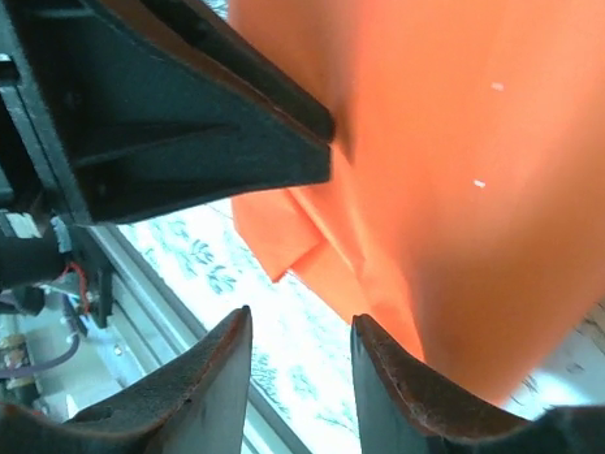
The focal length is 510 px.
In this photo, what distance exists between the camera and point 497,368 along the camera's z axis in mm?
135

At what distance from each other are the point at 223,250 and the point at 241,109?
12.4 cm

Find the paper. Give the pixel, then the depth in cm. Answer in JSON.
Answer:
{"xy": [498, 116], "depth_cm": 13.2}

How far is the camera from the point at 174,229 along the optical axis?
0.308m

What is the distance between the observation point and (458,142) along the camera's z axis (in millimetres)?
141

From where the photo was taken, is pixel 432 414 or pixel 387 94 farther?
pixel 387 94

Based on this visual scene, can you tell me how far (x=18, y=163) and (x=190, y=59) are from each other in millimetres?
57

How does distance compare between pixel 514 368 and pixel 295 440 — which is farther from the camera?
pixel 295 440

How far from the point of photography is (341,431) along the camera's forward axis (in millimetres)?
214

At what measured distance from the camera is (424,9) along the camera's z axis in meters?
0.150

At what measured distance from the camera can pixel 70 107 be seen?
0.143 m

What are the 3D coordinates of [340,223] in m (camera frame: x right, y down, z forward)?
(0.014, -0.001, 0.188)

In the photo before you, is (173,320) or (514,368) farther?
(173,320)

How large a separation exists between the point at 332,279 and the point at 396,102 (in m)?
0.073

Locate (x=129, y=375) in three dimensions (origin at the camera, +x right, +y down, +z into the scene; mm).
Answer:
(-145, 124, 421)

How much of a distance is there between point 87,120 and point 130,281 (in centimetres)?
25.8

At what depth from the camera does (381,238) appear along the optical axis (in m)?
0.169

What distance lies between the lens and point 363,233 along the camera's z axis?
178 mm
